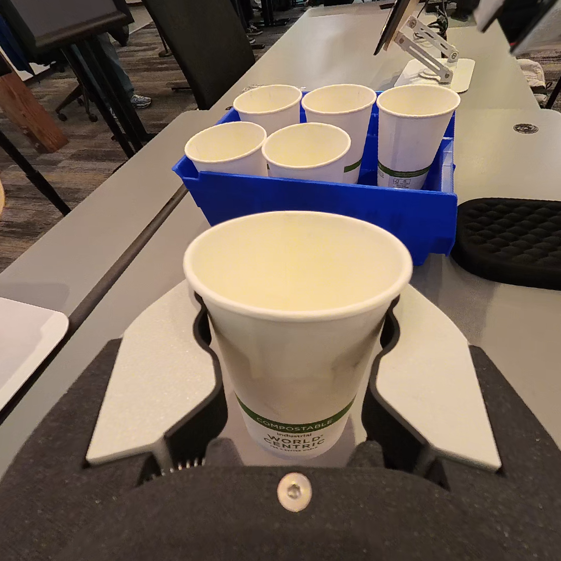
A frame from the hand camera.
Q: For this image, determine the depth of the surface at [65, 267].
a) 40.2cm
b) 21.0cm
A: a) 40.2cm
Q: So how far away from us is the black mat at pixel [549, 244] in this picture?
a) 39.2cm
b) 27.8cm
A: b) 27.8cm
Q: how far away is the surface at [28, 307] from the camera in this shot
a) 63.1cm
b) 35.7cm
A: b) 35.7cm
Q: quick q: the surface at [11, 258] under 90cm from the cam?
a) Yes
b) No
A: b) No
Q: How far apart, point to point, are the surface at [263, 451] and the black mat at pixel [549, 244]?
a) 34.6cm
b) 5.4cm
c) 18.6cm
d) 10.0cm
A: a) 34.6cm
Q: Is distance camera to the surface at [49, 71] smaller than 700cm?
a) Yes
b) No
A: a) Yes
